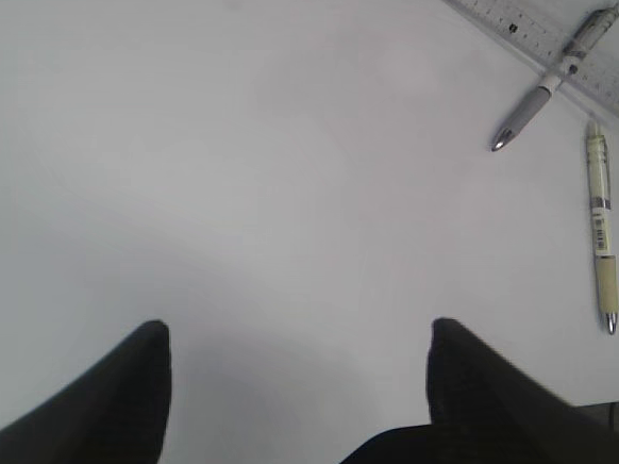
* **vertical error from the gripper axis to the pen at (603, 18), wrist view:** up by 2.8 inches
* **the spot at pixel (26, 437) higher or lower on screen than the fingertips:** lower
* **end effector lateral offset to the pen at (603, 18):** right by 8.1 inches
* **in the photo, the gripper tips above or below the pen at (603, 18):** below
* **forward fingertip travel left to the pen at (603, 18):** 10.9 inches
